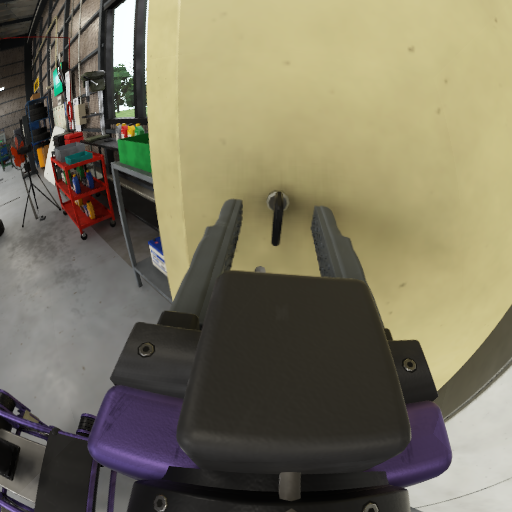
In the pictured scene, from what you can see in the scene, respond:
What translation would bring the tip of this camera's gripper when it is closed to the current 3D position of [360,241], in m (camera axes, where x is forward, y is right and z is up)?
(0.028, 0.068, -0.016)

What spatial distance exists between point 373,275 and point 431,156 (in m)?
0.11

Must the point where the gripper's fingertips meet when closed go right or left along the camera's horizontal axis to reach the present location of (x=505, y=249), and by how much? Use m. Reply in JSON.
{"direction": "right", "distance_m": 0.238}

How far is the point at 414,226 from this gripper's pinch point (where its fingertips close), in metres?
0.11

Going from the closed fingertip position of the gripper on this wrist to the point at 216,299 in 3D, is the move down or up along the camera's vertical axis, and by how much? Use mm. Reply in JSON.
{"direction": "down", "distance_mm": 34}

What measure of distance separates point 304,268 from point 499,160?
19.5 centimetres

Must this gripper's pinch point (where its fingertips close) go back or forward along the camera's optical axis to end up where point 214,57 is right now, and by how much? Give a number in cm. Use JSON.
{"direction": "back", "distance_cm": 3.7}

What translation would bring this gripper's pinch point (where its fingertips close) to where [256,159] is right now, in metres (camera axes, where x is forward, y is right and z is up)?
(0.000, -0.013, 0.037)

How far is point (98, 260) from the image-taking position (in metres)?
2.09

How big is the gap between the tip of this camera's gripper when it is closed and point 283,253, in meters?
0.05

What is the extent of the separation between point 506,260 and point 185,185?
0.32 meters

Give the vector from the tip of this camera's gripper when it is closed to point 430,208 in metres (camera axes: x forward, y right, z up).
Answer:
(0.005, 0.122, 0.010)

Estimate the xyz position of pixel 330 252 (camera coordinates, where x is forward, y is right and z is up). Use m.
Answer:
(0.117, 0.034, 0.002)

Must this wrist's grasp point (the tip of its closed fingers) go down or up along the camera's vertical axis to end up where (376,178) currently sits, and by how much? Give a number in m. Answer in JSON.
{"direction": "up", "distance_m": 0.027}

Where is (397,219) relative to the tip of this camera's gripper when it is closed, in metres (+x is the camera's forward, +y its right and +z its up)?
(0.014, 0.095, 0.001)

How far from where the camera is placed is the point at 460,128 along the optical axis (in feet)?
0.43

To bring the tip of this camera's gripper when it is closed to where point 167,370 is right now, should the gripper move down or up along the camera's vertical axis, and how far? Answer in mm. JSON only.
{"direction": "down", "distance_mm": 53}

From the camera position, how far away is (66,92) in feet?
11.35

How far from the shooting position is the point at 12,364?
43.25 inches

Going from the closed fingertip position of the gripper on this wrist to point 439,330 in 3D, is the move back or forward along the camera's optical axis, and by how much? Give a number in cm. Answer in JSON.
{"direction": "forward", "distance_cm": 8.3}
